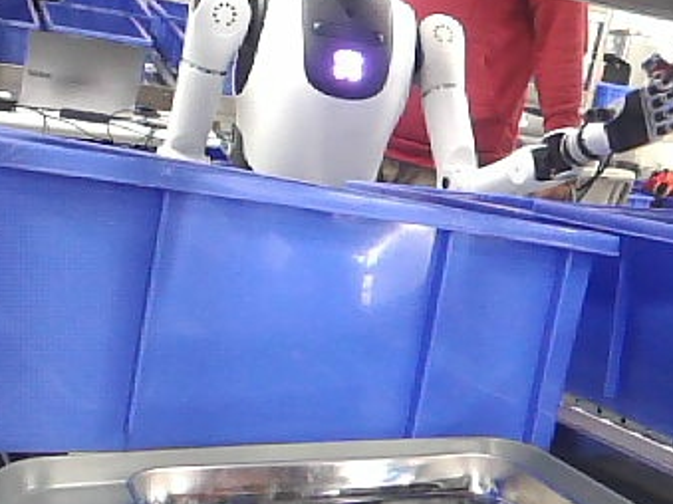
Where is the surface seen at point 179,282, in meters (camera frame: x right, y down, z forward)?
(-0.090, 0.018, 0.566)

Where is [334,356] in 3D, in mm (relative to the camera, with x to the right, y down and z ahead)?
(-1, 67, 627)

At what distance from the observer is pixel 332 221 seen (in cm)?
60.4

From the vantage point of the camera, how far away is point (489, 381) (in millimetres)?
691

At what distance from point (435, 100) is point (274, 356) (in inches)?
43.86

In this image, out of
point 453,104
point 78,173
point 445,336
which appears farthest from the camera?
point 453,104

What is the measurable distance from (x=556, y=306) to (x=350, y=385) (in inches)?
6.68

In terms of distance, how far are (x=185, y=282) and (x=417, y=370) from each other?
179 millimetres

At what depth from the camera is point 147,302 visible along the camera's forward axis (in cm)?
55.9

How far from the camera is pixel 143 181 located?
1.745 ft

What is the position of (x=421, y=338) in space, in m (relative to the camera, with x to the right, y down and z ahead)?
(0.057, 0.058, 0.655)

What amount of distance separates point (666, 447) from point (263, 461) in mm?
313

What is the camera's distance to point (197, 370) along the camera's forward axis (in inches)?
23.02

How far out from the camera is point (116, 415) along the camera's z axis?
56.8 centimetres

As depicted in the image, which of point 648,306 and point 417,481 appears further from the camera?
point 648,306

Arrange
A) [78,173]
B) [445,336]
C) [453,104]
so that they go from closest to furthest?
[78,173] → [445,336] → [453,104]

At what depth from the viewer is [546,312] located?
70.6cm

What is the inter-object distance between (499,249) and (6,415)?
33.2 cm

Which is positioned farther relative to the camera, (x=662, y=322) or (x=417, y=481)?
(x=662, y=322)

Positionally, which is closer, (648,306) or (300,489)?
(300,489)

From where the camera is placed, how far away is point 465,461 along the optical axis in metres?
0.62

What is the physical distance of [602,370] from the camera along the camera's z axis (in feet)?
2.72

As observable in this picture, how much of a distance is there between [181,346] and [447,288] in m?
0.18
